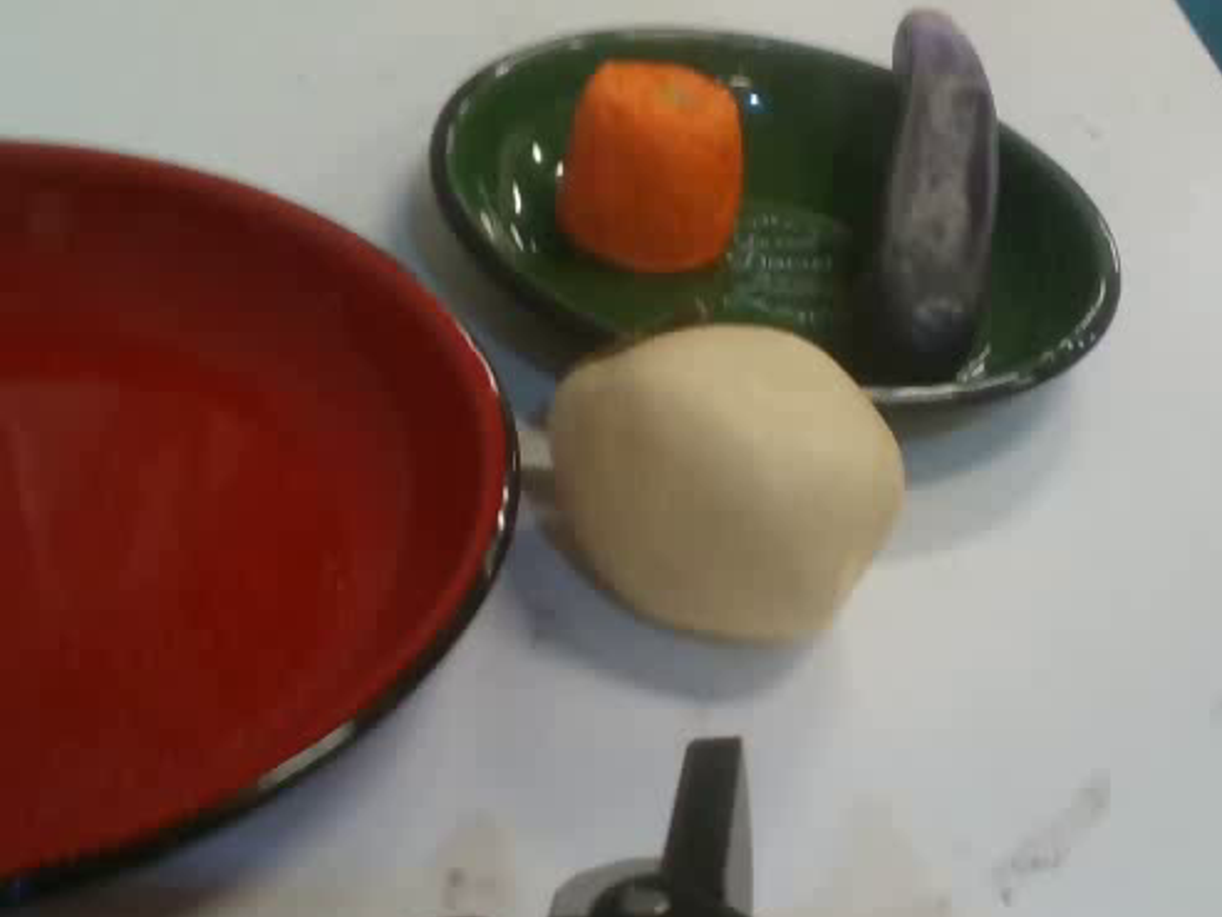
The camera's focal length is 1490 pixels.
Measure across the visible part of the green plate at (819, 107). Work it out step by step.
Actual size ~ 22.4 cm
Edge pixels: (433, 147), (1120, 276)
Size in the image = sqrt((1120 - 433)**2 + (276 - 147)**2) = 699 px
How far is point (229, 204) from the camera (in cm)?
39.5
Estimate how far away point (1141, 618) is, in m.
0.419
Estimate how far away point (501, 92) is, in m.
0.511
